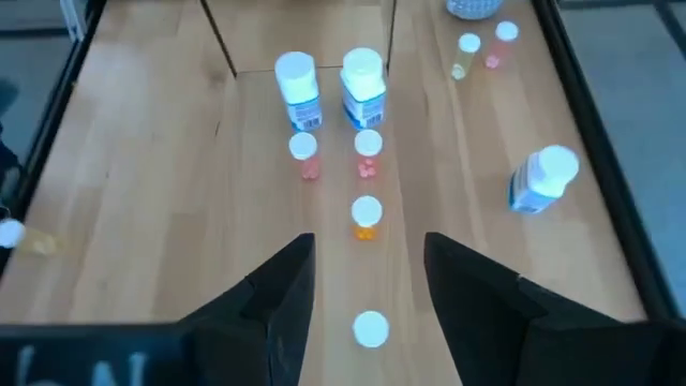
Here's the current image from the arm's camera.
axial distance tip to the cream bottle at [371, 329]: 11.7 centimeters
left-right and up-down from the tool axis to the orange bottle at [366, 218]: 1.1 centimeters right; 7.4 centimeters down
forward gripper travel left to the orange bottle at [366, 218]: 18.1 centimeters
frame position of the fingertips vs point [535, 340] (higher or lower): higher
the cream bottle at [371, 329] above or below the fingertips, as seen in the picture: below
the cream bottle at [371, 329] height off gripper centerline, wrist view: 13.9 centimeters down
